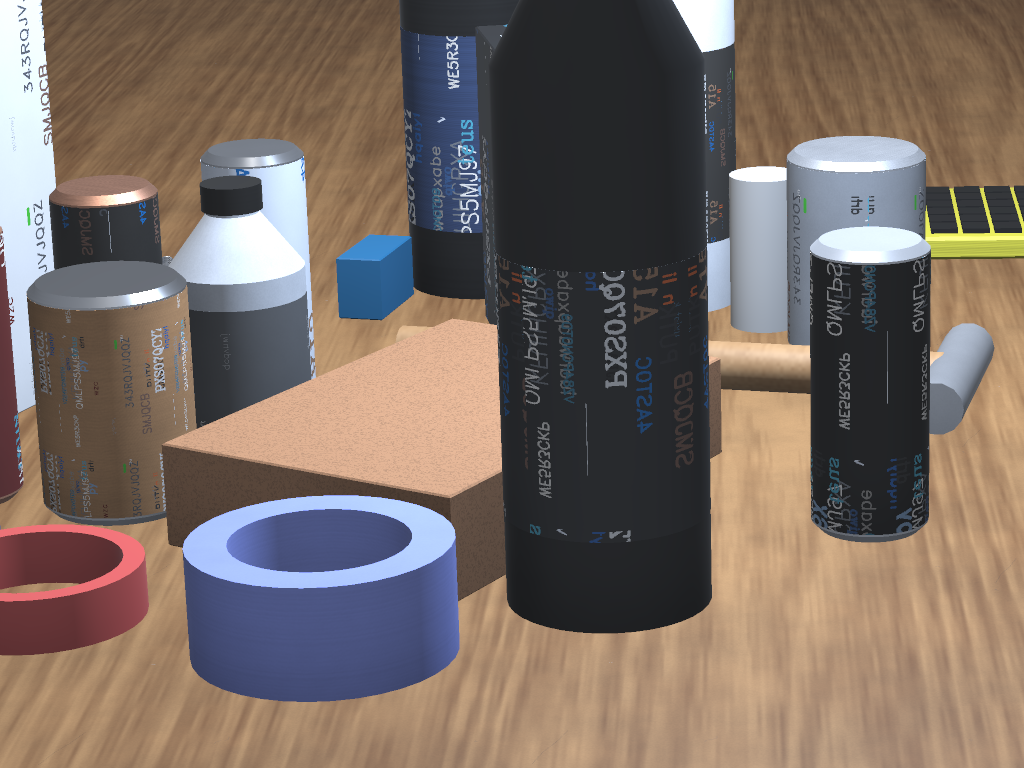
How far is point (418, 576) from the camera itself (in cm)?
120.1

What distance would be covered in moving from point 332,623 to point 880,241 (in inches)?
12.34

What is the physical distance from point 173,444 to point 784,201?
445 millimetres

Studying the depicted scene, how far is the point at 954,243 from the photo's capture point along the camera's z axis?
181.6cm

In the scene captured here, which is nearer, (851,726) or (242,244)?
(851,726)

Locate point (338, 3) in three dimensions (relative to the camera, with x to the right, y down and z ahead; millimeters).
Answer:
(-159, -348, 2771)

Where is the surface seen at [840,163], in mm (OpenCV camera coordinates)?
(172, -116, 1587)

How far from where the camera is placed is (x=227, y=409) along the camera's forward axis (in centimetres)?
146.3

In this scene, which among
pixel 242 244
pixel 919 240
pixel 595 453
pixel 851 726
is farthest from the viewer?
pixel 242 244

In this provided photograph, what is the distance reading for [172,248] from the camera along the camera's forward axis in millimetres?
1909

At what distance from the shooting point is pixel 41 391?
55.11 inches

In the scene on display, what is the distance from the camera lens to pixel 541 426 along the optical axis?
4.066ft

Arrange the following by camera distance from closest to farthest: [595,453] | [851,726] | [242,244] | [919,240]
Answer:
[851,726]
[595,453]
[919,240]
[242,244]

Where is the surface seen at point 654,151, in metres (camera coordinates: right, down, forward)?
(0.057, -0.092, 1.203)

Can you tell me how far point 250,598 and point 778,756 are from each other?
21.8cm

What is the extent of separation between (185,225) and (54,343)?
1.934 ft

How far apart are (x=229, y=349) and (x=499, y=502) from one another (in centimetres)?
20.3

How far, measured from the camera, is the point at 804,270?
5.295 feet

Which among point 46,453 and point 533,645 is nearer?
point 533,645

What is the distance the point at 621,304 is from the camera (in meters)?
1.216

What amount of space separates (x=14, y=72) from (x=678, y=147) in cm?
46.9

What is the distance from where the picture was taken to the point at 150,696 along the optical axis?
120.7cm

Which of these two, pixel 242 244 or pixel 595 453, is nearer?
pixel 595 453
